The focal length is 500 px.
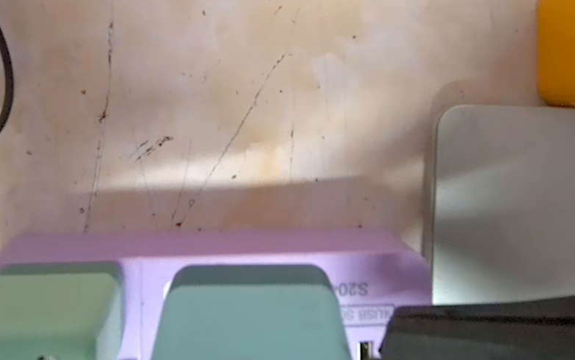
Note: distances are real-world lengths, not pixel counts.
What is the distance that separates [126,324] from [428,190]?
0.124m

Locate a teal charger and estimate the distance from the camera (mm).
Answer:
(251, 358), 100 mm

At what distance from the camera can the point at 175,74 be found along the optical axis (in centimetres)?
19.0

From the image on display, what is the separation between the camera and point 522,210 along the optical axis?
8.28 inches

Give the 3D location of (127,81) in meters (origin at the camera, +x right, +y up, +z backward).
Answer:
(-0.063, 0.037, -0.187)

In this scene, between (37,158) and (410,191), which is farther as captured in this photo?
(410,191)

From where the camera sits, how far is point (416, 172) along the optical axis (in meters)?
0.214

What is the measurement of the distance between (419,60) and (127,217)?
0.133 meters

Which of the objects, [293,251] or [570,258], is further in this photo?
[570,258]

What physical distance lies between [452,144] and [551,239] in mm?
54

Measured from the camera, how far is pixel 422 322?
154mm

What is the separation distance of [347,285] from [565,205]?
3.88 inches

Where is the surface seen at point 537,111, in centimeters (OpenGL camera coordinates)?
(9.8, 2.7, -20.5)

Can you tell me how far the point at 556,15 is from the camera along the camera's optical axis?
20.4 cm

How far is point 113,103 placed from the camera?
0.615 ft

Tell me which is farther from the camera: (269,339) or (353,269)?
(353,269)

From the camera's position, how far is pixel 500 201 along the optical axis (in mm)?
208

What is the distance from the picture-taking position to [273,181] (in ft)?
0.669
